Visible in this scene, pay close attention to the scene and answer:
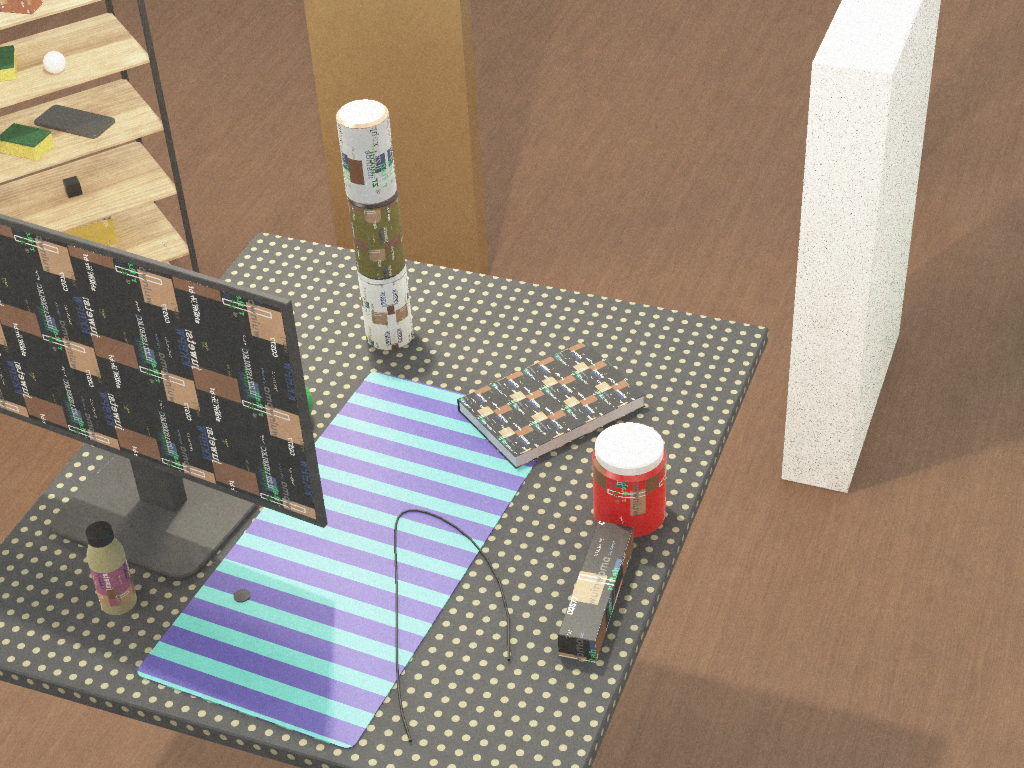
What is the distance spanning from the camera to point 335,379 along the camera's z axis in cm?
233.4

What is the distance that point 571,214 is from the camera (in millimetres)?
4016

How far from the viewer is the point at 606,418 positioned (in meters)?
2.228

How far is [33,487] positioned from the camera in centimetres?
338.4

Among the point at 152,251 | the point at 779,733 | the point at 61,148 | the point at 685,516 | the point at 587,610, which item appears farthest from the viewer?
the point at 152,251

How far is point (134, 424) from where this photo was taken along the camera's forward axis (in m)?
2.042

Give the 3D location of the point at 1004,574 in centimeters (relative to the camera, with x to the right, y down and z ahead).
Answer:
(88.5, 34.2, 308.6)

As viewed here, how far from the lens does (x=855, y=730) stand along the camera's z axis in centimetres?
283.6

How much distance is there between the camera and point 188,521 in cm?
212.2

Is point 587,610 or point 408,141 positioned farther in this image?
point 408,141

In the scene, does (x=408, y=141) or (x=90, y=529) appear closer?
(x=90, y=529)

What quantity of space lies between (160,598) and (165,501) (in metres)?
0.143

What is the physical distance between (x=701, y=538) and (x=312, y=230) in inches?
52.37

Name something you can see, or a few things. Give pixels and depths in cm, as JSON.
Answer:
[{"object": "can", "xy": [366, 152], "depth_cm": 216.2}]

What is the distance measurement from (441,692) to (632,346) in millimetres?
646

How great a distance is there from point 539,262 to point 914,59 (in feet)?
3.872

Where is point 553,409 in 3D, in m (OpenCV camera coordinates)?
(0.054, 0.033, 2.230)

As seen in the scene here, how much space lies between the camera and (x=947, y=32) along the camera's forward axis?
4584 mm
